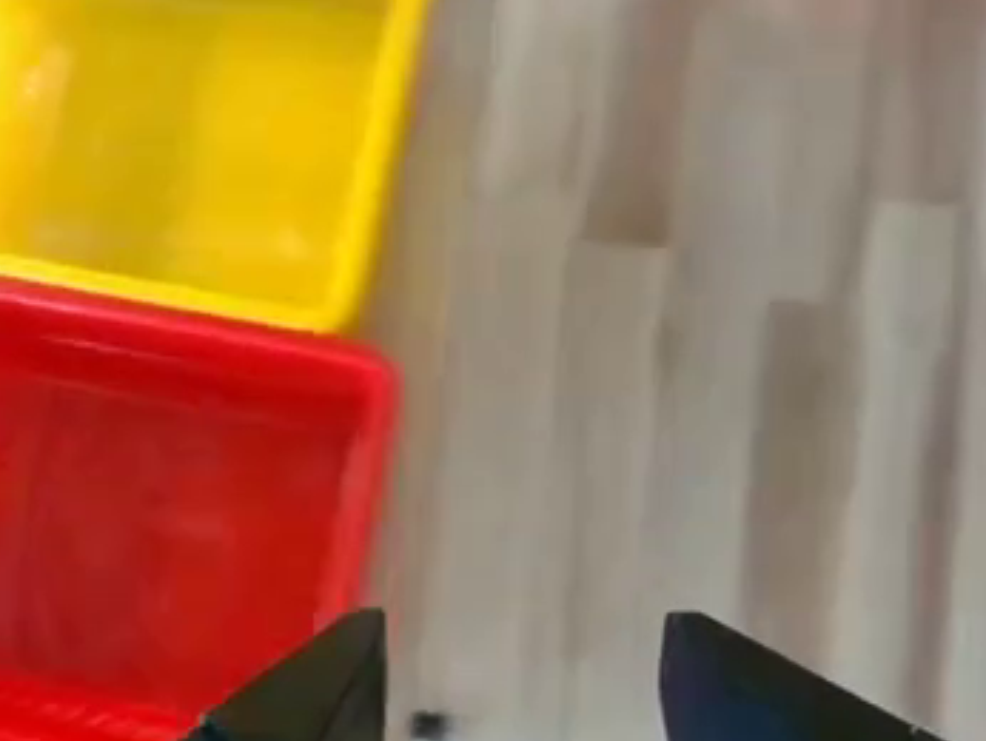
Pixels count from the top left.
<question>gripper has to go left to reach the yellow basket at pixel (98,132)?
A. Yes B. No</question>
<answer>A.</answer>
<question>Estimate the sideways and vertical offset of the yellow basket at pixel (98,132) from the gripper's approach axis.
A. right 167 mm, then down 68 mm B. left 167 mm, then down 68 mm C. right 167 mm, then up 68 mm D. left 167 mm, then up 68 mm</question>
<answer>D.</answer>
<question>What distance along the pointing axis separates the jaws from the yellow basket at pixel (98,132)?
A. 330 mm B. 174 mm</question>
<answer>A.</answer>
